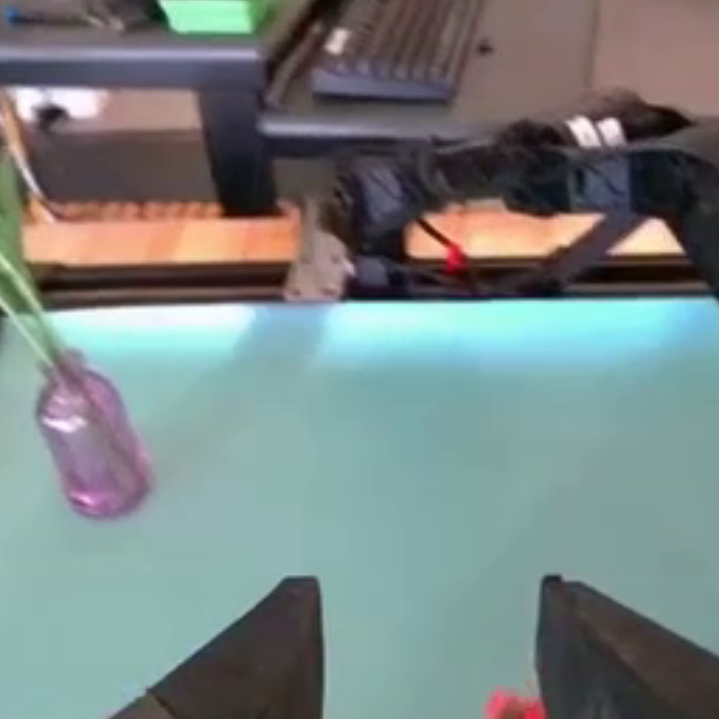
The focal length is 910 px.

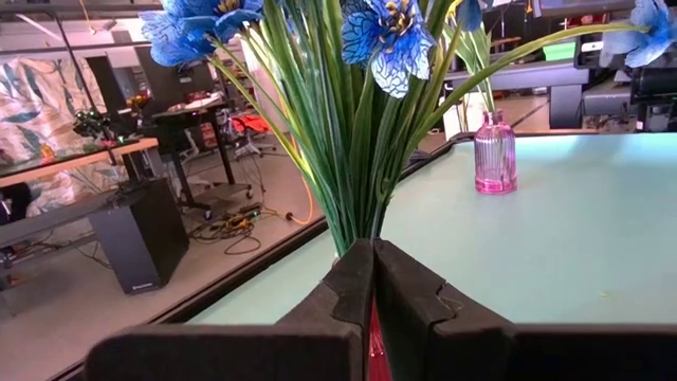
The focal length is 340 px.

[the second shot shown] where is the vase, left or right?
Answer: Right
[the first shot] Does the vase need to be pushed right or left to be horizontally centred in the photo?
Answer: Right
